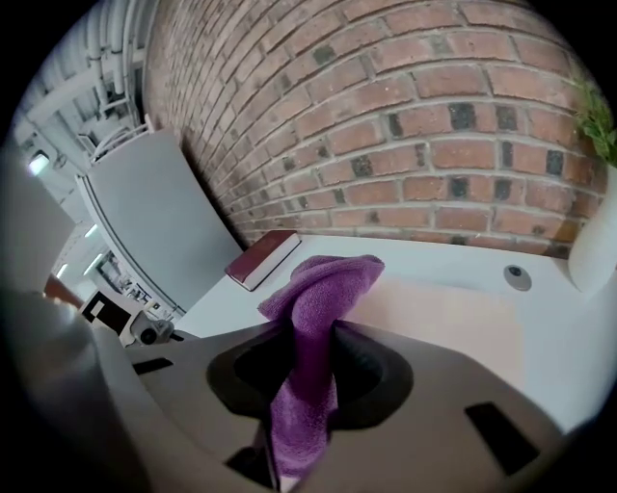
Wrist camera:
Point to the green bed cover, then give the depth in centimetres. I can't tell, because I don't see any green bed cover.
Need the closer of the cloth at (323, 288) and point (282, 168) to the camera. the cloth at (323, 288)
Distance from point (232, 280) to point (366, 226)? 44.0 centimetres
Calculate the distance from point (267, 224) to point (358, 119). 52.1 centimetres
